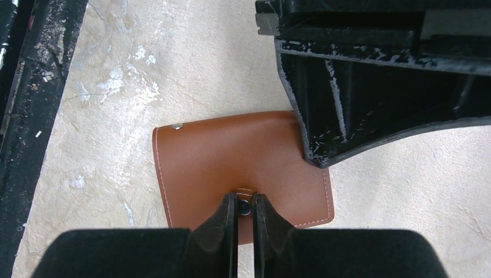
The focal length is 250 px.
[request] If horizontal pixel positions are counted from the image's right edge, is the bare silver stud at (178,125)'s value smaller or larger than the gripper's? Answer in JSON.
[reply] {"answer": "larger"}
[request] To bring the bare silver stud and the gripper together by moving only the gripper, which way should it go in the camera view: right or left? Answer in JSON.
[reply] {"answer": "left"}
